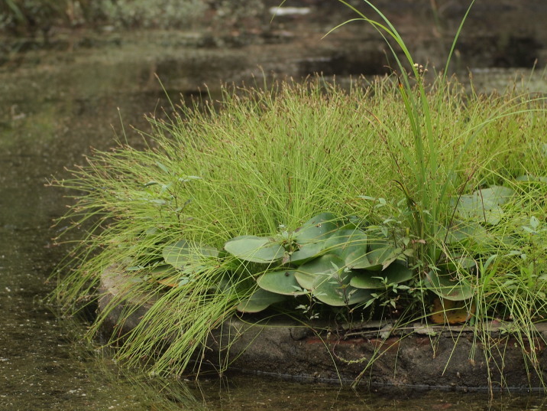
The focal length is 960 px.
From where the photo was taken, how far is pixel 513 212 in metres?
3.57

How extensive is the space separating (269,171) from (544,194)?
1.07 metres

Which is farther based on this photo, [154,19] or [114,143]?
[154,19]

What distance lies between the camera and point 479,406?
3.12 m

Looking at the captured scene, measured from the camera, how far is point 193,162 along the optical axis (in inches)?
160

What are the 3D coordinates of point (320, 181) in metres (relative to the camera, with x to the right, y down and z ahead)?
(0.18, -0.09, 3.67)

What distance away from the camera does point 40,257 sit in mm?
4658

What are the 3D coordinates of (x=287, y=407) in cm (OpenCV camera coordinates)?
(5, 66, 311)

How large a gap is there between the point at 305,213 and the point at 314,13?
1163cm

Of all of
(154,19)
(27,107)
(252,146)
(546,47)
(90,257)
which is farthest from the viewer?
(154,19)

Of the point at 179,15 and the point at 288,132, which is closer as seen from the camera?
the point at 288,132

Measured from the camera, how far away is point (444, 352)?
10.7 feet

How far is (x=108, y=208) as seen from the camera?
4246 millimetres

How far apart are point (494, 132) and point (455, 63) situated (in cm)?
617

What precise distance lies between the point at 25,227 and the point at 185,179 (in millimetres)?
1656

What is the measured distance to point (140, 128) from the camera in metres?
7.43

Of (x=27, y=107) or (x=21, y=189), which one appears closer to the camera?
(x=21, y=189)

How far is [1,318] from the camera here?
3.91m

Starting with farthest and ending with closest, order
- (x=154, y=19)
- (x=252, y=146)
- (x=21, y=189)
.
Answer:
(x=154, y=19) → (x=21, y=189) → (x=252, y=146)

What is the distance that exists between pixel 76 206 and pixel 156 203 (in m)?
0.53

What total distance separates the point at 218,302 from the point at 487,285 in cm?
95

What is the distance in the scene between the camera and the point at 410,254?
3.32 m

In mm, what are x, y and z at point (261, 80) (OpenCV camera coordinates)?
(-113, -1184, 9099)
